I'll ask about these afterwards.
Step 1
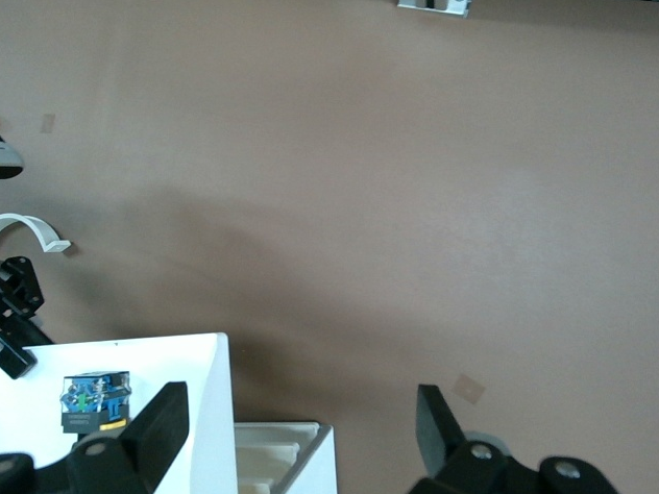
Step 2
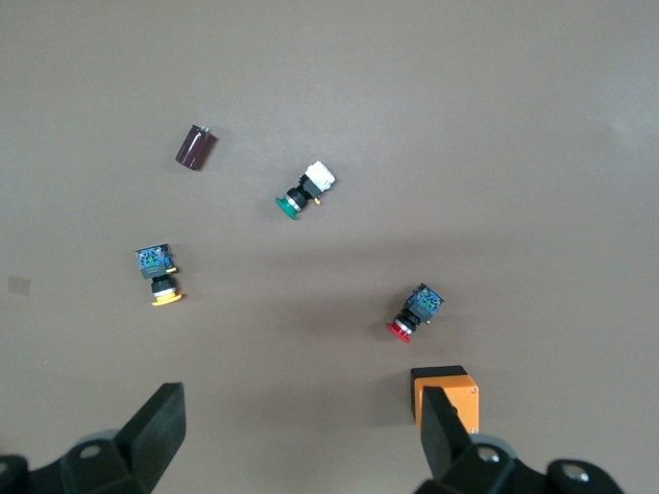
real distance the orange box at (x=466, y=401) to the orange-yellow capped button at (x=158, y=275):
43.4 cm
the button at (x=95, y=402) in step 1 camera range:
28.8 cm
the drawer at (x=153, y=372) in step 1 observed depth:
30.7 cm
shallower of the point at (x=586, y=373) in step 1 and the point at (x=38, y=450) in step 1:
The point at (x=38, y=450) in step 1
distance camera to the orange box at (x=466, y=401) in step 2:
52.3 cm
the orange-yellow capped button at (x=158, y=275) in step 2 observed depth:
53.0 cm
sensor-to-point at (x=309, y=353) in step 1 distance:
49.3 cm
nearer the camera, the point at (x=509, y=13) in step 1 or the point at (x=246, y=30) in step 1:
The point at (x=509, y=13) in step 1
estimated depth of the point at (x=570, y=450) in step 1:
41.8 cm
